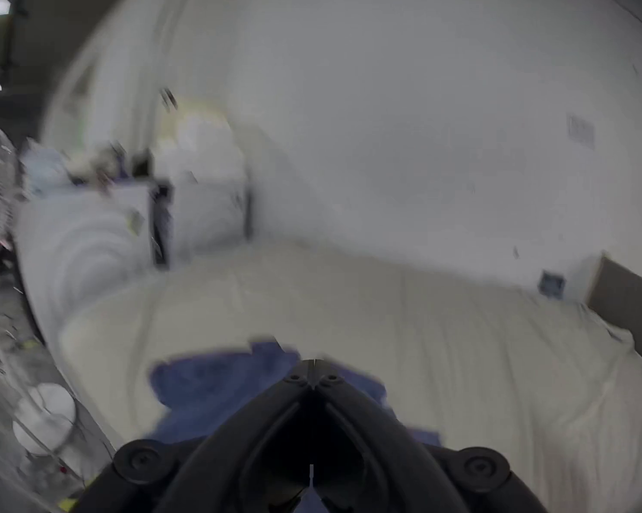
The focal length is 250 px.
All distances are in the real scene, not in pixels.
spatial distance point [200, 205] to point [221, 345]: 0.812m.
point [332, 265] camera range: 1.040m.
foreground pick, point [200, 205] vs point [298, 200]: Point [200, 205].
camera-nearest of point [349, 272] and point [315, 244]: Point [349, 272].
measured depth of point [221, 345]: 0.489m.
